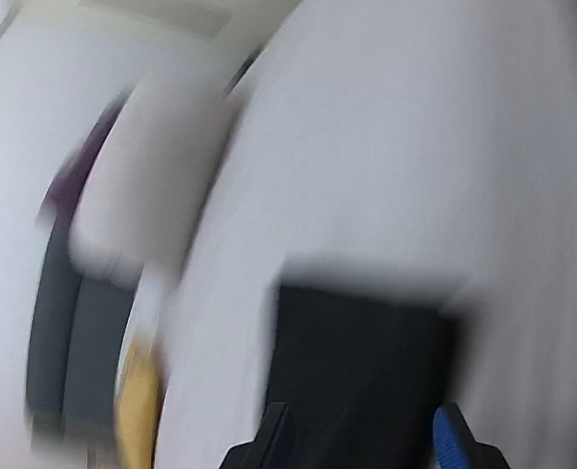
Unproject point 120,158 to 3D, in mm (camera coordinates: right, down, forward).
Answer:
(-518, -249, 1041)

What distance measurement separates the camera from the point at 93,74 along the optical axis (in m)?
2.189

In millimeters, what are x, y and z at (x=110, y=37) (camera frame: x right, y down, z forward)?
(-1364, -1503, 2251)

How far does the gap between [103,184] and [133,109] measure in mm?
246

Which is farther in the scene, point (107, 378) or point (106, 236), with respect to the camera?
point (107, 378)

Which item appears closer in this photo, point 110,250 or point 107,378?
point 110,250

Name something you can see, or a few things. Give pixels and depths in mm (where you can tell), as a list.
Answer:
- sheet (482,132)
- dark sofa (64,342): 1844 mm
- yellow cushion (137,415): 1019 mm
- pants (359,342)
- pale pillow (144,182): 1039 mm

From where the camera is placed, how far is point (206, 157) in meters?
1.112

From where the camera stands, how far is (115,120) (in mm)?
1175

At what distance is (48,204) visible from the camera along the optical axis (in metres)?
1.116

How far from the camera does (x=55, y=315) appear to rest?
6.058ft

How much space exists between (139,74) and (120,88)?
17.0 centimetres

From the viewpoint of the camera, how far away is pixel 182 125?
3.548ft

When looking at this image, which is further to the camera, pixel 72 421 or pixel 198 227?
pixel 72 421

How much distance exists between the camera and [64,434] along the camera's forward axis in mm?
1713

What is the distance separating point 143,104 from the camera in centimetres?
106.8

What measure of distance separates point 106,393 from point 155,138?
159.0 centimetres

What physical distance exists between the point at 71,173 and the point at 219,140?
0.539 metres
